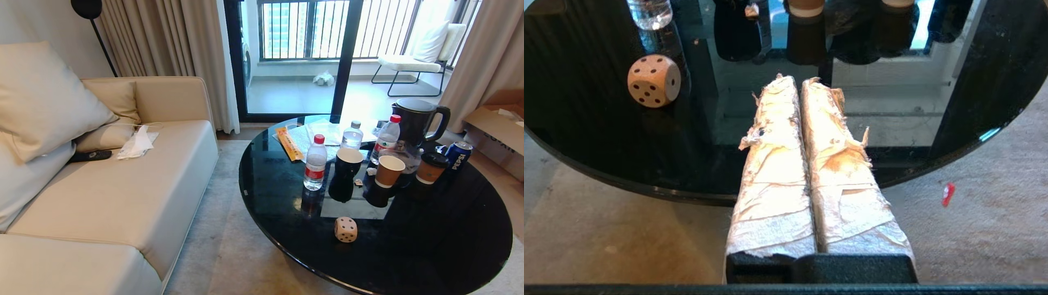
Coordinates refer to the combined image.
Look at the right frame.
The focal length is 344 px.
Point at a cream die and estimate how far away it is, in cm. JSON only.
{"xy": [654, 81], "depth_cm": 41.8}
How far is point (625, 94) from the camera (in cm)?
47.5
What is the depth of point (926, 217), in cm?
77.0
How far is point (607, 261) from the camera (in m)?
0.753
